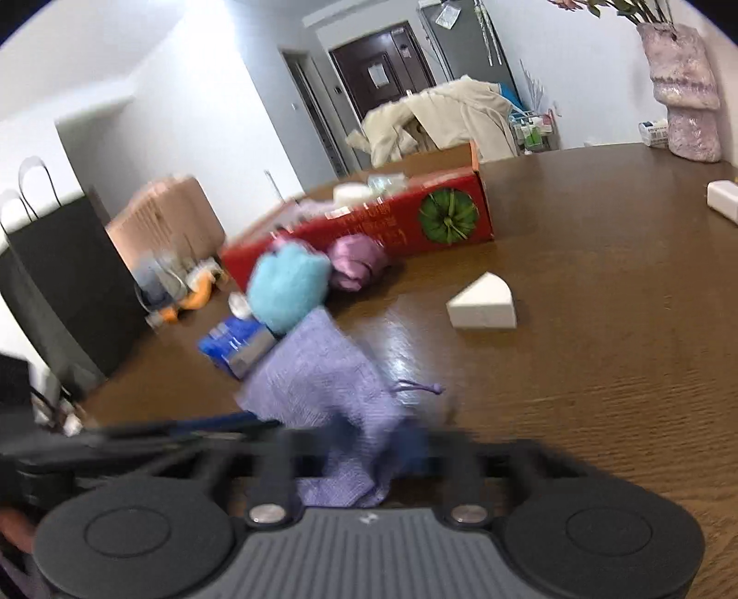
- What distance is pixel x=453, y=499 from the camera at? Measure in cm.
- 6.0 cm
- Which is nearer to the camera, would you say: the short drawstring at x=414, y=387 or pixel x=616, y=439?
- pixel x=616, y=439
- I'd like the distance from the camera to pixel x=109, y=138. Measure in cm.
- 261.8 cm
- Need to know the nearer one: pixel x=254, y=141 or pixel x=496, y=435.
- pixel x=496, y=435
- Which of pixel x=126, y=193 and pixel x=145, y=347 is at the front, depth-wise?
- pixel x=145, y=347
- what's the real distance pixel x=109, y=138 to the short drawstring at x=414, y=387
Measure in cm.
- 453.9 cm
